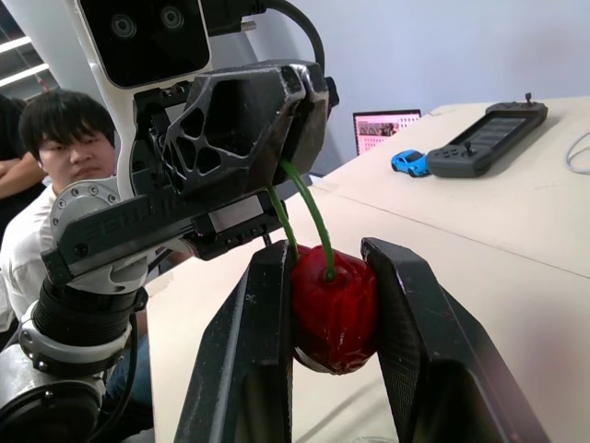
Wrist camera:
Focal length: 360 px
Work out how far pixel 477,192 is from the red cherry at 334,305.

Approximately 0.481 m

distance from pixel 535,250 to pixel 499,254?

Approximately 0.032 m

Need depth of pixel 510,115 from the camera.

Approximately 0.581 m

Between pixel 113,260 and the red cherry at 334,305, what's closest to the camera?

The red cherry at 334,305

What's the camera-distance offset of pixel 535,250 beyond pixel 326,353?

Approximately 0.278 m

Less than 0.7 m between the lens and pixel 477,192?

Yes

Does pixel 393,387 appear deeper in the image than pixel 499,254?

No

Compute the norm of the vector from pixel 393,387 to pixel 510,115.

Approximately 0.641 m

